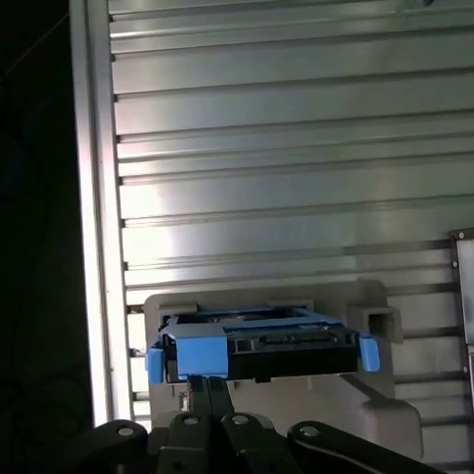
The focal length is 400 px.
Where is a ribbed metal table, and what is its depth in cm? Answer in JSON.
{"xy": [280, 148], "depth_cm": 36.6}
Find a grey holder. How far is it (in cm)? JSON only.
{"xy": [374, 393], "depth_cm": 23.9}
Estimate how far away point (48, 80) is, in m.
1.222
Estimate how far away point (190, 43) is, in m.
0.373
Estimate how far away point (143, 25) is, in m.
0.375
